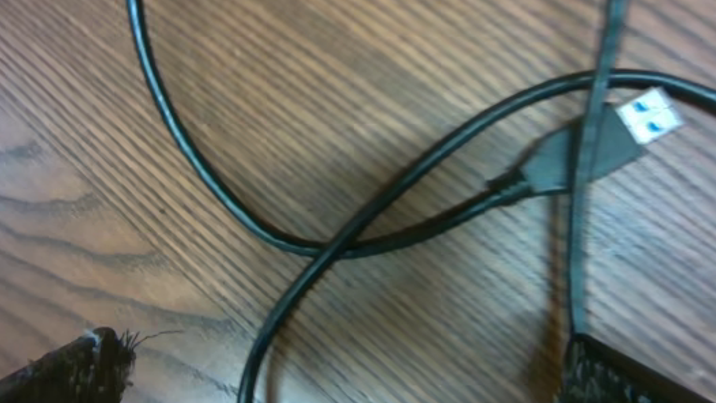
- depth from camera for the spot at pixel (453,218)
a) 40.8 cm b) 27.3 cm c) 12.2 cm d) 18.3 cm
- c
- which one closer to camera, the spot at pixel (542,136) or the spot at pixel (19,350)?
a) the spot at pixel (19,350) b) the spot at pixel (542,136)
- b
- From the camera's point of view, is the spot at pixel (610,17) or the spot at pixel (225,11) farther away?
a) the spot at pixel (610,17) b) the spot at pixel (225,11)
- b
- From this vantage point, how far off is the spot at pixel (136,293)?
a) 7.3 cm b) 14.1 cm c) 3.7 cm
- b
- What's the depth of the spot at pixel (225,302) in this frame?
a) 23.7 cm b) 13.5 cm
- b
